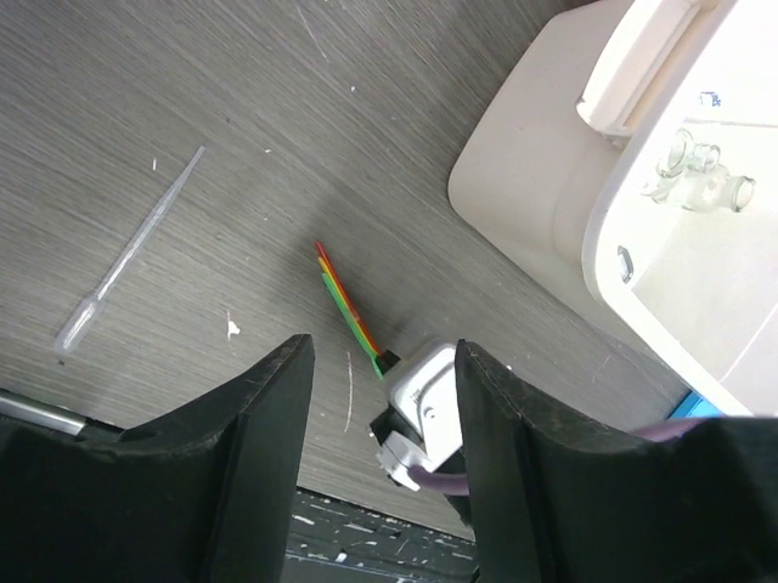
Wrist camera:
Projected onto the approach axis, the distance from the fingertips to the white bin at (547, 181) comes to 14.8 cm.
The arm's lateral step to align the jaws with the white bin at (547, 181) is 9.5 cm to the right.
